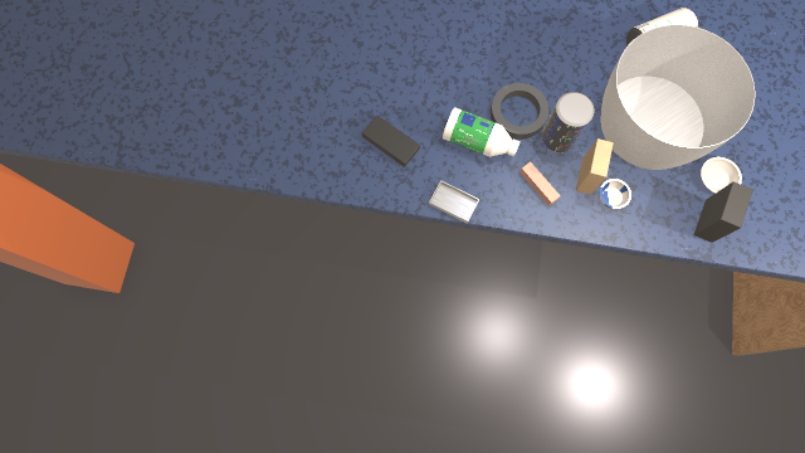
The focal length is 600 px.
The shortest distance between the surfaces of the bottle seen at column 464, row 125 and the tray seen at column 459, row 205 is 3 inches.
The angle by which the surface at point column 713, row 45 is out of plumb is 2°.
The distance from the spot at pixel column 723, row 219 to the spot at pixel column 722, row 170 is 7 inches.
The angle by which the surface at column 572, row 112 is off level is 0°.
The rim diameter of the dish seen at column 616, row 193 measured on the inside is 2 inches.
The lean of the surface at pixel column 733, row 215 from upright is 89°.
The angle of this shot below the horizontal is 74°.
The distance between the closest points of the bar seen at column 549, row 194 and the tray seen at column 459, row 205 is 4 inches.
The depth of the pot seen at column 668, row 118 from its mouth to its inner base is 6 inches.
